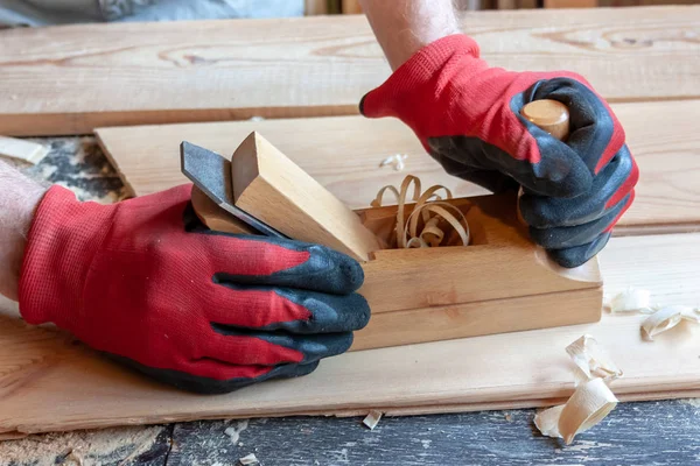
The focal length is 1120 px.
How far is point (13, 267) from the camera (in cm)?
59.2
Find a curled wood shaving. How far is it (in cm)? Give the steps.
Pixel: (583, 395)
Endpoints: (561, 437), (603, 351)
Size in the image = sqrt((603 - 561)^2 + (437 - 351)^2) = 96 px
Actual size ≈ 4.8 cm
Distance = focal length * actual size / size in the image = 1120 * 4.8 / 96 = 56.0 cm
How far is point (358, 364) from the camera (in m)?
0.597
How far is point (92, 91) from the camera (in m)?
0.779
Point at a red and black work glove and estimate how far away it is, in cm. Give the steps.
Pixel: (188, 290)
Endpoints: (27, 255), (363, 325)
Size in the image = sqrt((363 - 27)^2 + (325 - 255)^2) = 343 px
Actual size ≈ 17.2 cm
Distance = focal length * actual size / size in the image = 1120 * 17.2 / 343 = 56.2 cm
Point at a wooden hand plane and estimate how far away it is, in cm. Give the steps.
Pixel: (394, 273)
Endpoints: (184, 171), (597, 318)
Size in the image = sqrt((597 - 184)^2 + (318 - 171)^2) = 438 px
Actual size ≈ 22.7 cm
Distance = focal length * actual size / size in the image = 1120 * 22.7 / 438 = 58.0 cm
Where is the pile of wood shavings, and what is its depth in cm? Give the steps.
Pixel: (424, 216)
Endpoints: (379, 191), (468, 239)
Size in the image = sqrt((468 - 379)^2 + (239 - 191)^2) = 101 px
Actual size ≈ 5.4 cm
Distance = focal length * actual size / size in the image = 1120 * 5.4 / 101 = 59.9 cm
